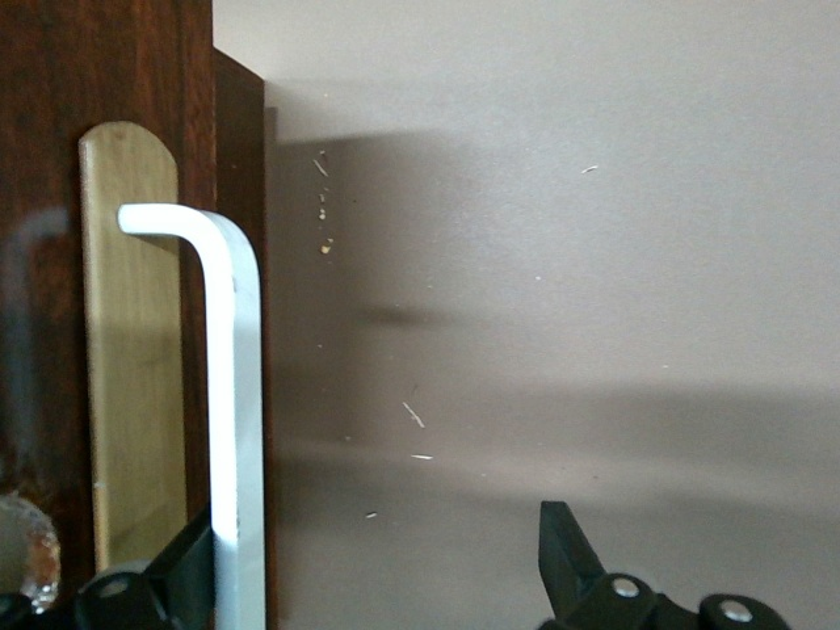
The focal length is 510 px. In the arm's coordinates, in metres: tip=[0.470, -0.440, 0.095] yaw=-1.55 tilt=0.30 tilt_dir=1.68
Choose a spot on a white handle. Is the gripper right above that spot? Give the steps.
White handle: pixel (235, 419)
Spot straight below the gripper: (464, 418)
Offset right in the image ≈ -0.022 m
Offset up in the image ≈ 0.043 m
Image right, in the arm's axes = (cos(yaw), sin(yaw)) = (cos(-1.55), sin(-1.55)) = (0.021, -1.000)
Image up, in the arm's axes = (-sin(yaw), cos(yaw)) = (1.000, 0.021)
Move = offset right * image right + offset up * image up = -0.022 * (0.021, -1.000) + 0.043 * (1.000, 0.021) = (0.043, 0.023) m
New position = tip + move = (0.470, -0.440) + (0.043, 0.023) = (0.513, -0.417) m
Distance to move = sqrt(0.043^2 + 0.023^2) = 0.049 m
Lined up (within 0.02 m)? 0.049 >= 0.02, so no
